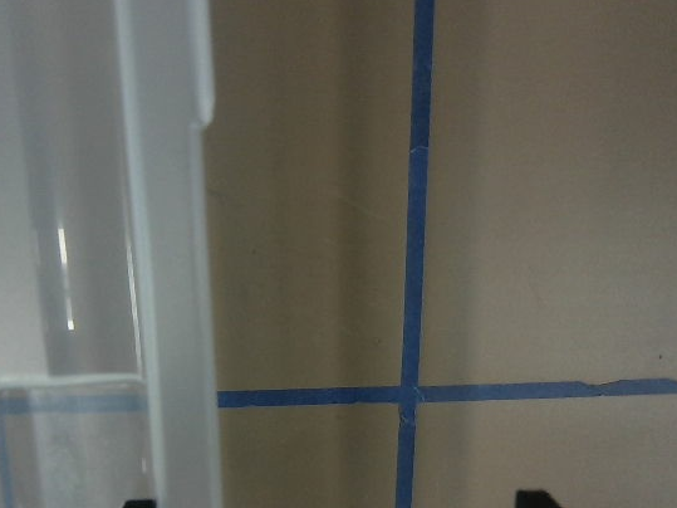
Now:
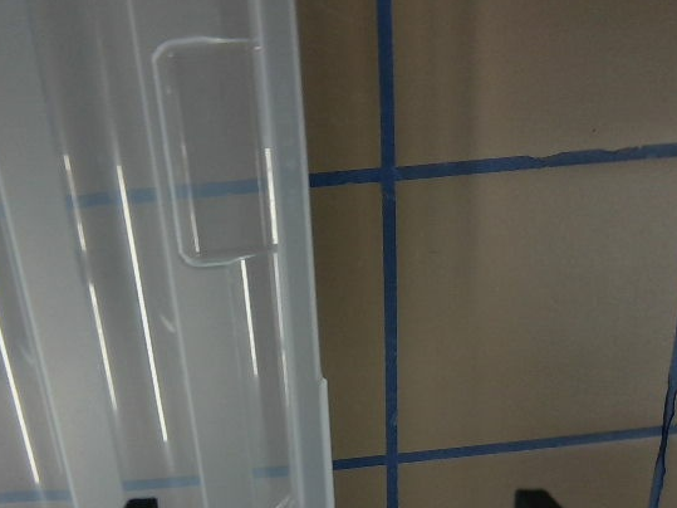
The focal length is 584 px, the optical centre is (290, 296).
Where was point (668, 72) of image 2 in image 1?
out of view
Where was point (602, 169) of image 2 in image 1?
[667, 401]
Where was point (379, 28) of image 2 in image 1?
[410, 226]
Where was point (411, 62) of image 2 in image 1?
[446, 267]
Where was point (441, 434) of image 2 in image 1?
out of view
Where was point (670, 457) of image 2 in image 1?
out of view
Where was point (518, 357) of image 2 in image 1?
out of view
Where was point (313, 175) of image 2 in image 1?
[315, 390]
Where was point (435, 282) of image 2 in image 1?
out of view
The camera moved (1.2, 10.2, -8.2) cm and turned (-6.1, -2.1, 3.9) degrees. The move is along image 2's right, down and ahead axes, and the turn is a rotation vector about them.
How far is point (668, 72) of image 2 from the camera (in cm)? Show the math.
In image 1: out of view, so can't triangulate
Estimated depth ≈ 40.4 cm
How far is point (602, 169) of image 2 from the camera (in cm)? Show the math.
In image 1: (667, 401)
Lens distortion: small
Corrected for the turn = (667, 401) rotated by (6.1, 2.1, -3.9) degrees = (698, 313)
Parallax in y = 313 - 169 = 144 px
Pixels from centre = 313 - 296 = 17 px
Depth = (focal length · move down - pixels from centre · move ahead) / parallax = (584 · 10.2 - 17 · (-8.2)) / 144 = (5956.8 - (-139.4)) / 144 = 6096.2 / 144 = 42.3 cm
